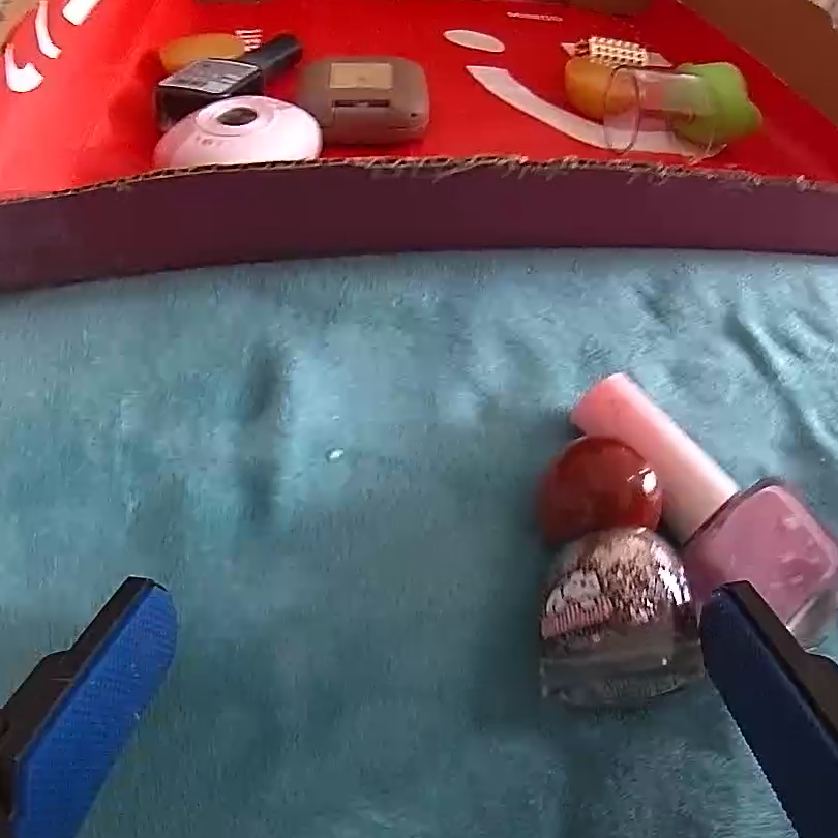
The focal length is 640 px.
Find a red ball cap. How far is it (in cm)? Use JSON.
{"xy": [600, 496], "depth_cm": 12.3}
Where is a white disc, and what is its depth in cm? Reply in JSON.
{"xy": [238, 136], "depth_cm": 17.4}
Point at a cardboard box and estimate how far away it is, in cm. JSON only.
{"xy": [419, 227], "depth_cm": 17.5}
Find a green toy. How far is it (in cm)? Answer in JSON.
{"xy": [719, 102], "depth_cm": 23.2}
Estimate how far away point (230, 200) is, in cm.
14.8
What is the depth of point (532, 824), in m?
0.10
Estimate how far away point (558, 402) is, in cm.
16.1
